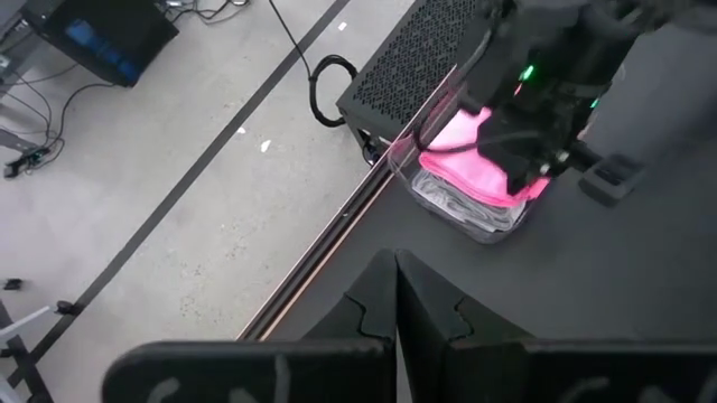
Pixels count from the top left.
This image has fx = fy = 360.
From where the picture was taken, the point at 73,224 is about one hundred eighty-three centimetres away.
The point at 221,172 sits one hundred sixty-eight centimetres from the camera.
The picture puts the point at 636,61 at a depth of fifty centimetres.
Of the two, the point at 47,232 and the point at 400,214, the farther is the point at 47,232.
The range offset of the point at 136,109 beyond the point at 573,236 is one hundred fifty-four centimetres.
